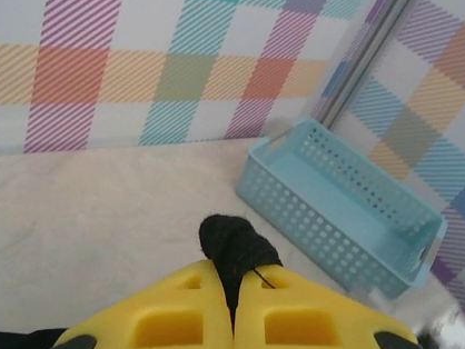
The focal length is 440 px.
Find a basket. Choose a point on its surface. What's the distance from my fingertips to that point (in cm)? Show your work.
Where the fingertips would meet: at (233, 286), depth ≈ 9.3 cm
Basket: at (355, 220), depth ≈ 74.2 cm
Forward = object depth − fingertip depth = 74.2 − 9.3 = 64.9 cm
Right of the fingertips ≈ 21.4 cm
Down from the fingertips ≈ 13.4 cm
Distance = √(forward² + right² + down²) = √(64.9² + 21.4² + 13.4²) = 69.6 cm
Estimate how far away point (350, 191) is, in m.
0.786
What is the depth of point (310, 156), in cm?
81.4
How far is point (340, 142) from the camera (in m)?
0.774
